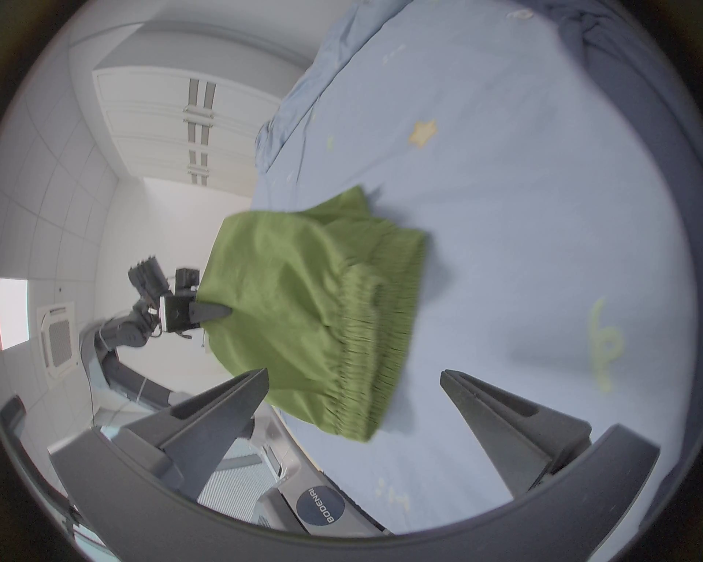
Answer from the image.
What distance separates the spot at 221,291 from the camera? No need to be exact.
20 centimeters
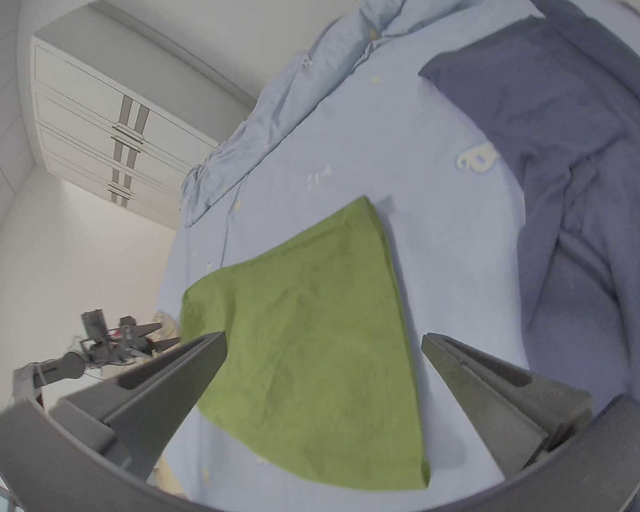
What distance separates the spot at 414,153 from the camera? No need to be exact.
21 centimeters
